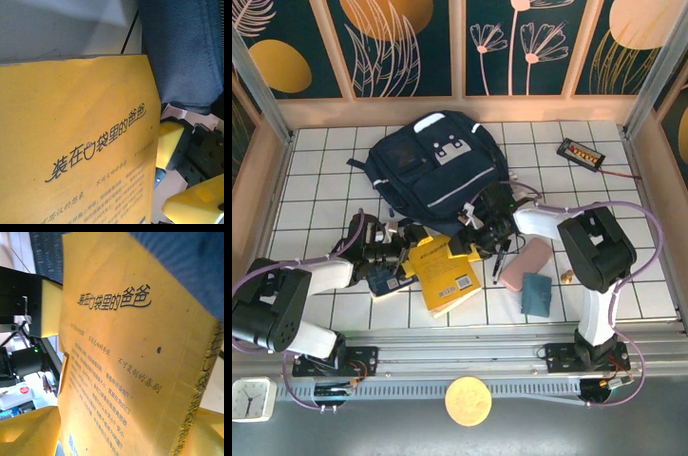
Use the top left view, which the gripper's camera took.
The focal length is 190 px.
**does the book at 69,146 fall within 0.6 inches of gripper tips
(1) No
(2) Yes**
1

